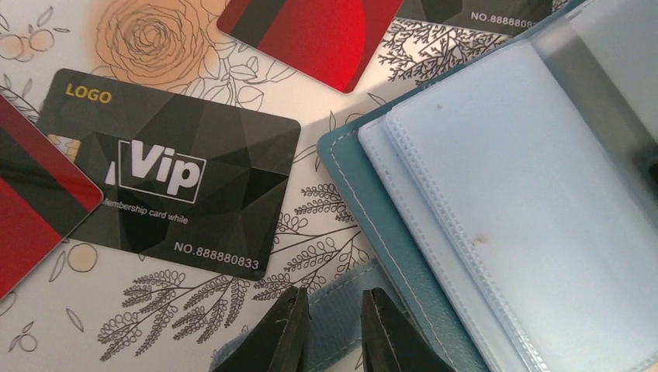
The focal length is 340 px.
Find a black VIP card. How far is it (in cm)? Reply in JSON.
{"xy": [185, 156], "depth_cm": 11.0}
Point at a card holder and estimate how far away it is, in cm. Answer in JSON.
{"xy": [510, 193], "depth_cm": 9.6}
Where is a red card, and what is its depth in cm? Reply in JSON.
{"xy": [320, 35], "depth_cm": 11.8}
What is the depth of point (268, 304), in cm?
10.5
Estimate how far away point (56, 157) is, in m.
0.108
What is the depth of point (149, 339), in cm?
10.2
